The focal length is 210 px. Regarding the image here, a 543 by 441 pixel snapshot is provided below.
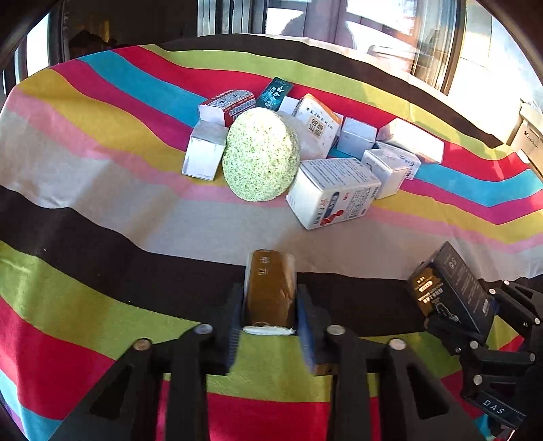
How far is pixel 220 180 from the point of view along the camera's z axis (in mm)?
201

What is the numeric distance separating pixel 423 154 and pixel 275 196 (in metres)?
0.240

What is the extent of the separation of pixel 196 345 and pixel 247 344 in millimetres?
55

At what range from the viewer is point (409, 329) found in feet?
0.396

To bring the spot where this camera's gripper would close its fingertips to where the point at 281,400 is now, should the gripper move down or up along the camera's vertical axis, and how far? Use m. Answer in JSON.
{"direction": "down", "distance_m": 0.063}

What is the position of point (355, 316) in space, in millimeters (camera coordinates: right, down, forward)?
(61, 61, 131)

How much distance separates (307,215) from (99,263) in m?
0.162

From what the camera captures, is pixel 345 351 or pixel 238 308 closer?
pixel 345 351

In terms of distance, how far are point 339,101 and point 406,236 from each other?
0.800 feet

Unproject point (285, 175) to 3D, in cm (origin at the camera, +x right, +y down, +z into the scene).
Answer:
(1.2, -4.1, 15.3)

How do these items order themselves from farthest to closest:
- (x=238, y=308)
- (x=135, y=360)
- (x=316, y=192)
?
(x=316, y=192)
(x=238, y=308)
(x=135, y=360)

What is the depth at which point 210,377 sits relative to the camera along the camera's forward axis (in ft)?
0.315

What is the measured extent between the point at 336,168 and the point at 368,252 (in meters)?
0.076

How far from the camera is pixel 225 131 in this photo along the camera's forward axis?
0.193 meters

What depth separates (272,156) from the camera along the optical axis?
0.509ft

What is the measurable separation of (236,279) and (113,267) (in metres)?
0.091

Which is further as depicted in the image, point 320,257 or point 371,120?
point 371,120

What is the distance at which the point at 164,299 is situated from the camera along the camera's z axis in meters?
0.120

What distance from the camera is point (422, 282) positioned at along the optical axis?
0.125 metres

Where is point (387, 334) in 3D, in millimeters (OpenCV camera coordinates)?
(85, 74, 120)

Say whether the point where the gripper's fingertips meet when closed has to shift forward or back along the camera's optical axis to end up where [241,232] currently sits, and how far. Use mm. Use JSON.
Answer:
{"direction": "forward", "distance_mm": 32}

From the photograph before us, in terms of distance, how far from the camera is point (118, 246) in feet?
0.412

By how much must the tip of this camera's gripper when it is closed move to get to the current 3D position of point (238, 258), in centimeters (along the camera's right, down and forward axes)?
(-2.2, -1.5, 1.6)

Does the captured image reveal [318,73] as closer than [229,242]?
No

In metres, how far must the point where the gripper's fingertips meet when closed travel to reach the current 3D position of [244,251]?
0.034

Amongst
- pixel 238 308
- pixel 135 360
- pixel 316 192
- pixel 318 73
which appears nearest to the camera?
pixel 135 360

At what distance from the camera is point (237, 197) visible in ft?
0.612
